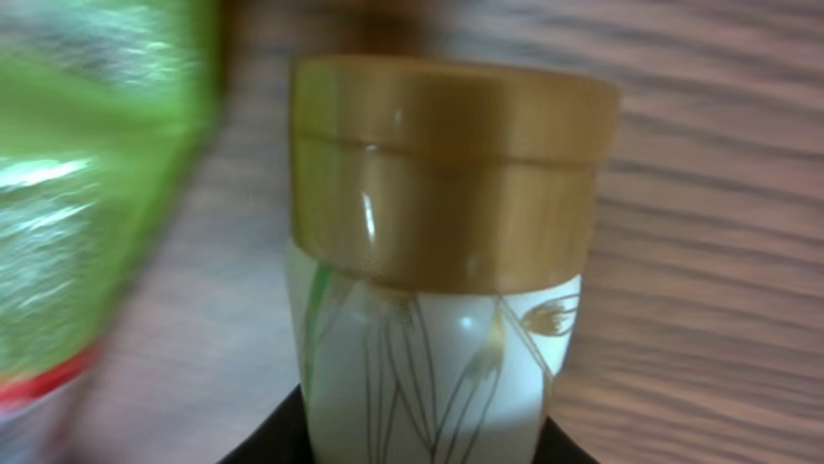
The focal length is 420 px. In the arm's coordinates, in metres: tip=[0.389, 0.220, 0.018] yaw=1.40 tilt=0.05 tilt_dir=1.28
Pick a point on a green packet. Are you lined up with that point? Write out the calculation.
Green packet: pixel (90, 193)
Where the gripper would land: (404, 320)
Gap right in the image ≈ -0.075 m
Gap up in the image ≈ 0.038 m
Image right, in the arm's axes = (cos(yaw), sin(yaw)) = (cos(1.40), sin(1.40)) = (0.170, 0.985)
Image up, in the arm's axes = (-sin(yaw), cos(yaw)) = (-0.985, 0.170)
Move = gap right · image right + gap up · image up = -0.075 · (0.170, 0.985) + 0.038 · (-0.985, 0.170) = (-0.050, -0.067) m
Goal = tip + move = (0.389, 0.220) + (-0.050, -0.067) = (0.339, 0.153) m
Length of the move = √((-0.050)² + (-0.067)²) = 0.084 m
Lined up (within 0.02 m)? 0.084 ≥ 0.02, so no
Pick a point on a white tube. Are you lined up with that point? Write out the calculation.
White tube: pixel (431, 373)
Where the gripper would land: (404, 320)
Gap right in the image ≈ 0.003 m
Gap up in the image ≈ 0.024 m, ignoring height (the point only appears below the landing spot because of the viewpoint)
Image right, in the arm's axes = (cos(yaw), sin(yaw)) = (cos(1.40), sin(1.40)) = (0.170, 0.985)
Image up, in the arm's axes = (-sin(yaw), cos(yaw)) = (-0.985, 0.170)
Move = gap right · image right + gap up · image up = 0.003 · (0.170, 0.985) + 0.024 · (-0.985, 0.170) = (-0.023, 0.007) m
Goal = tip + move = (0.389, 0.220) + (-0.023, 0.007) = (0.366, 0.227) m
Length of the move = √((-0.023)² + 0.007²) = 0.024 m
Lined up (within 0.02 m)? 0.024 ≥ 0.02, so no
